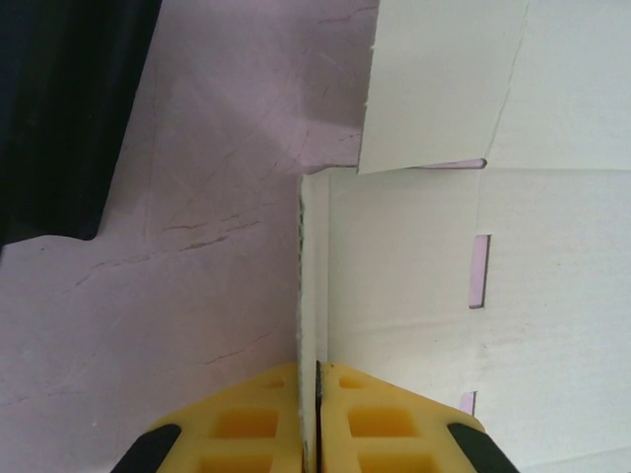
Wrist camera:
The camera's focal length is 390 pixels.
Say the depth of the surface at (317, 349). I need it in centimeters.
9.5
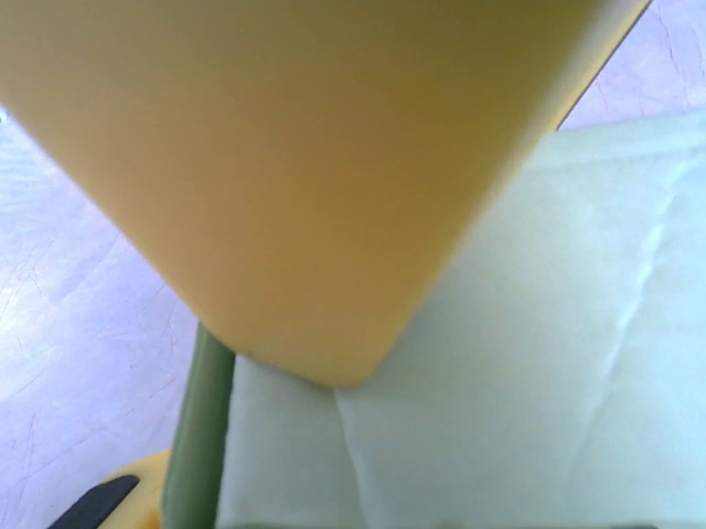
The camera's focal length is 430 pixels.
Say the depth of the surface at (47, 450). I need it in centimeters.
15.1
